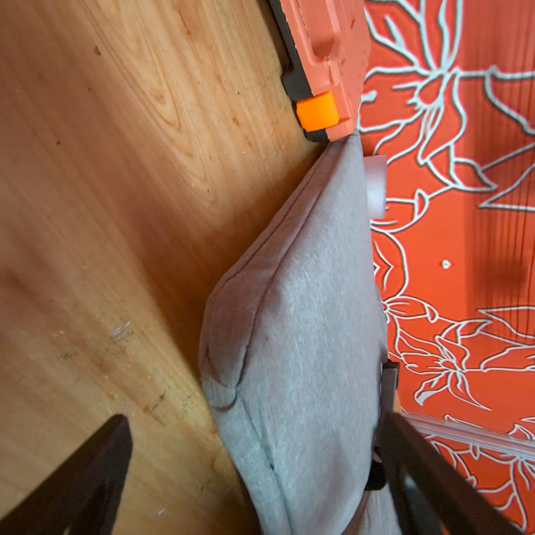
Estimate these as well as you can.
**Question:** does the orange tool case seen at (324,56) fall within 0.2m of gripper tips
**Answer:** No.

